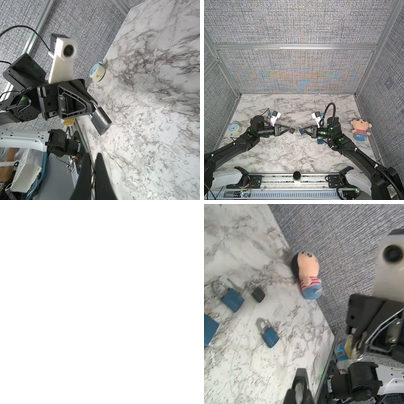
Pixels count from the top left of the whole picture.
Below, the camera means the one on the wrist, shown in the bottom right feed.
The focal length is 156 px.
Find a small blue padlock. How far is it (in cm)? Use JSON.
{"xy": [270, 335], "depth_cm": 35.5}
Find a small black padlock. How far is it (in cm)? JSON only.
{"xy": [258, 294], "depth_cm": 38.0}
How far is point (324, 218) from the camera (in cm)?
64.5
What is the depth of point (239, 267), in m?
0.377
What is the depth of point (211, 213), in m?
0.365
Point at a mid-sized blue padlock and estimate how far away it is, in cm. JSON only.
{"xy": [232, 299], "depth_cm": 30.6}
